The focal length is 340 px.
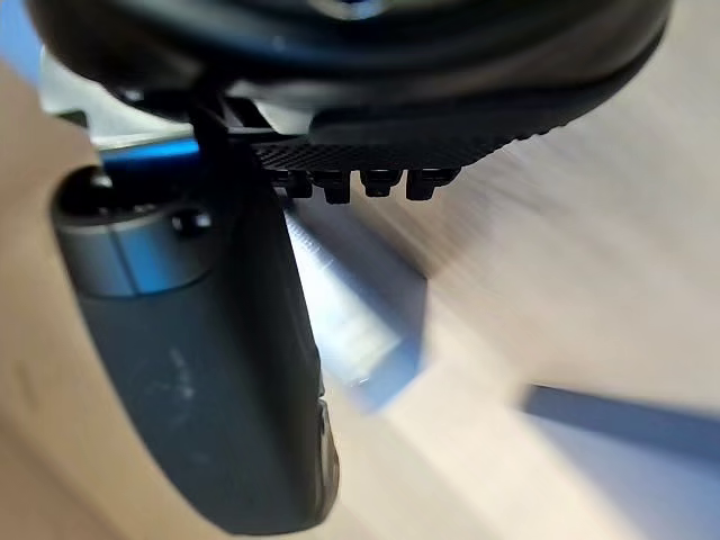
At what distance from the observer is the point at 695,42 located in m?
0.099

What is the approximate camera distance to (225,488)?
67 mm

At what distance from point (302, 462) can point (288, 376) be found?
0.021 metres

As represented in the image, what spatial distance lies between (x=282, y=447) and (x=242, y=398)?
0.050ft

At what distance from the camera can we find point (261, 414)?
6.1 centimetres

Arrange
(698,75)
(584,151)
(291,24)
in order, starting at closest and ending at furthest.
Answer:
1. (291,24)
2. (698,75)
3. (584,151)

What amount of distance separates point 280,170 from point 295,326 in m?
0.041

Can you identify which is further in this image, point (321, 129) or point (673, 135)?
point (673, 135)

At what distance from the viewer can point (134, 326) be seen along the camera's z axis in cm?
5.0

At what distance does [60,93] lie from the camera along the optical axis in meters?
0.047

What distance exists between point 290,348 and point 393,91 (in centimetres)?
4.7

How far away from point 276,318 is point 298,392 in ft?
0.057

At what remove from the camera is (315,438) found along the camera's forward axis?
7.7cm

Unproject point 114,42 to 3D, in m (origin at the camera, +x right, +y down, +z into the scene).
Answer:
(-0.031, -0.029, 0.042)

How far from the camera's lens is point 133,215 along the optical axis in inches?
1.74

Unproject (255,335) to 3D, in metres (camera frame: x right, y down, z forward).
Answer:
(-0.018, 0.010, 0.057)

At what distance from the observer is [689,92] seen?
109mm

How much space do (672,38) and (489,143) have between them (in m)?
0.097

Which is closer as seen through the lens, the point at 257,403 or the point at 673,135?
the point at 257,403

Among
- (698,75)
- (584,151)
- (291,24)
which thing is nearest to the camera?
(291,24)

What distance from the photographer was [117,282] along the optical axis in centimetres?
4.6

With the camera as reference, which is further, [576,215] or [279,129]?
[576,215]

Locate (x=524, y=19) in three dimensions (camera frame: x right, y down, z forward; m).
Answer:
(0.019, -0.031, 0.041)
